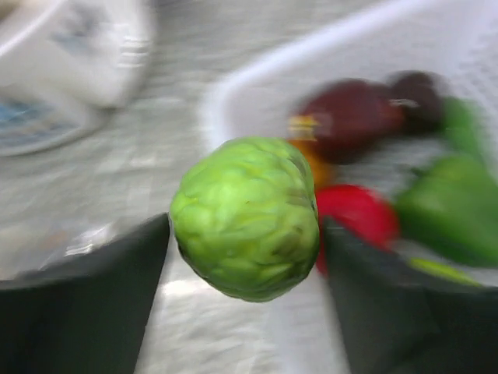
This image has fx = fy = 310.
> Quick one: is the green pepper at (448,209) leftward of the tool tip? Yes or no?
no
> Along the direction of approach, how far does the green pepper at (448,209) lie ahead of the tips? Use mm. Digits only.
43
